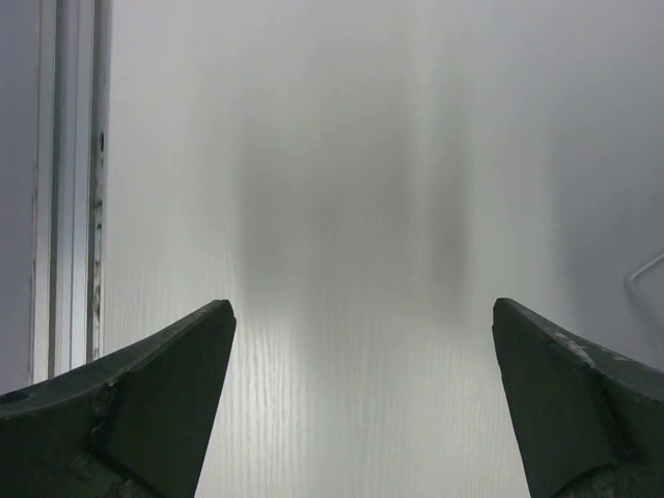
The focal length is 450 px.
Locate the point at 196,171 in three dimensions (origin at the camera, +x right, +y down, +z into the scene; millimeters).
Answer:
(-88, -51, 301)

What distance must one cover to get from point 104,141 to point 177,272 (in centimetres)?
9.7

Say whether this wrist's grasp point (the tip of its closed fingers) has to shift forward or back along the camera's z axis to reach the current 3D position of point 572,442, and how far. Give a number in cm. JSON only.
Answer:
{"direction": "back", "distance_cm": 6.1}

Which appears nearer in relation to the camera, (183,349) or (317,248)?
(183,349)

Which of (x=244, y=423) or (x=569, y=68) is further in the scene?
(x=569, y=68)

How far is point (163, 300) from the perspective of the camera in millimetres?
298

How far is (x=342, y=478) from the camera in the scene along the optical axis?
304 mm

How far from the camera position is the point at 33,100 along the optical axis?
31.0 cm

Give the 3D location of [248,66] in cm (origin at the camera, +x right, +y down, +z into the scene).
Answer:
(-5.5, -12.2, 30.4)

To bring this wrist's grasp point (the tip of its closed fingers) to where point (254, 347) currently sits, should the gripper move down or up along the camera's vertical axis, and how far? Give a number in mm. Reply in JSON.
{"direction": "down", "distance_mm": 46}

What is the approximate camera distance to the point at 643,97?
32.5cm

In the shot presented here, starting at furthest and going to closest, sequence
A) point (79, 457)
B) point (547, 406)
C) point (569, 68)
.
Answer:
point (569, 68), point (547, 406), point (79, 457)

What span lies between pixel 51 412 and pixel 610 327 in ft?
1.169

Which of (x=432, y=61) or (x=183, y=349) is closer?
(x=183, y=349)

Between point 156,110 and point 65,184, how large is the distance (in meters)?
0.078

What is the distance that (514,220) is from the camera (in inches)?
12.43

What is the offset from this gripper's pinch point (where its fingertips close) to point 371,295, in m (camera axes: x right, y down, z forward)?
(0.018, 0.013, 0.158)

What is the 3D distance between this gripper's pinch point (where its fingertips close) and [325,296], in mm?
157

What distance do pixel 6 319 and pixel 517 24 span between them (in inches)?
15.82

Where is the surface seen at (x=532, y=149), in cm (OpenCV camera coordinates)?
(14.8, -7.3, 31.8)

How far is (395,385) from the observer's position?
0.307 m

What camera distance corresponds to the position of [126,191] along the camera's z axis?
0.298 m

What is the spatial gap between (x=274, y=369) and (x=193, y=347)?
0.638 ft

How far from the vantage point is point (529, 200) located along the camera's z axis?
31.7 centimetres

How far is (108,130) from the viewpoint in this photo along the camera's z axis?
0.978 feet

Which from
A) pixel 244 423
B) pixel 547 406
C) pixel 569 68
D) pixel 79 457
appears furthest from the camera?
pixel 569 68

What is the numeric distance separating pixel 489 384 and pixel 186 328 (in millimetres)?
258
